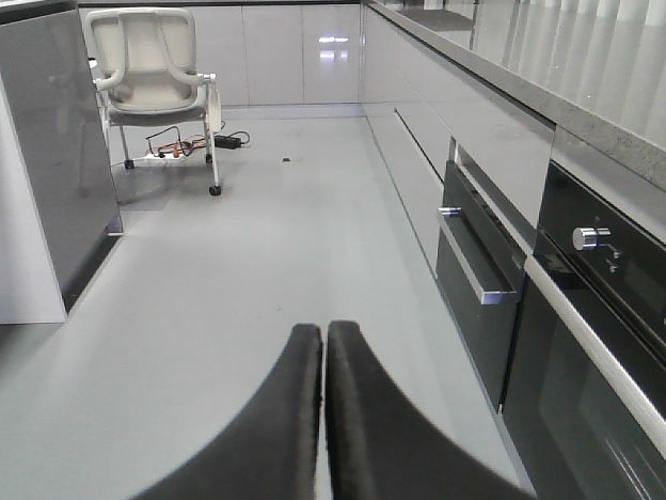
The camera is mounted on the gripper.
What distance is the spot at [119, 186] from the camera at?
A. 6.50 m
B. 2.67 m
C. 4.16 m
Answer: B
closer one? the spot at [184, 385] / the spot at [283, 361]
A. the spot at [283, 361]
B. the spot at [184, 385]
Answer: A
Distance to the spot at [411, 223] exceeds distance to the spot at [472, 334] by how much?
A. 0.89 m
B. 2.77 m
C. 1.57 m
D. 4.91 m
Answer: A
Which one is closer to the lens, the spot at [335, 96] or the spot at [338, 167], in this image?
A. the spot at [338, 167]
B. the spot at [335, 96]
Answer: A
